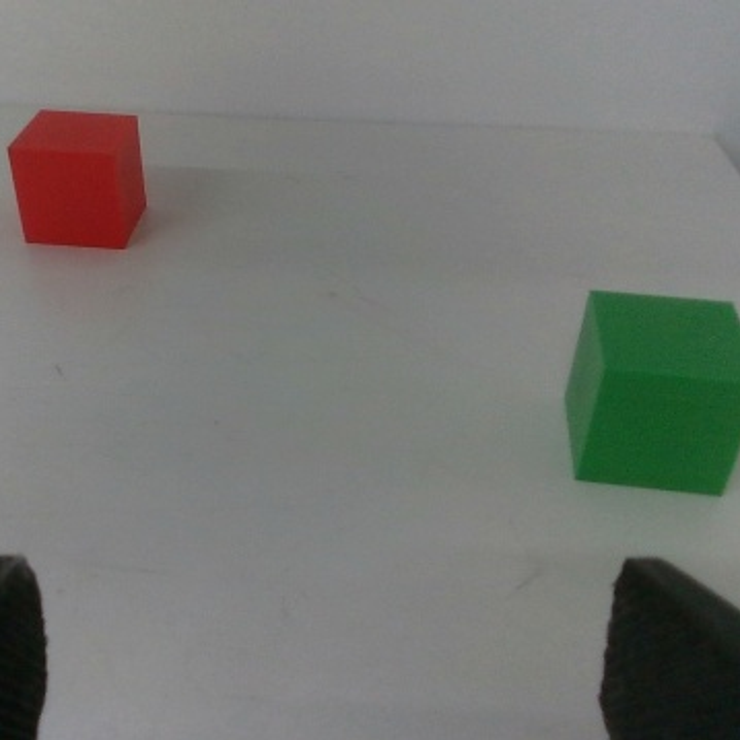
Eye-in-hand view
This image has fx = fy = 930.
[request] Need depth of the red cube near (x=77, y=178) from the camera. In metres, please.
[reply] 0.456 m
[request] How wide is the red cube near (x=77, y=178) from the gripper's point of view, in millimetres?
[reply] 67 mm
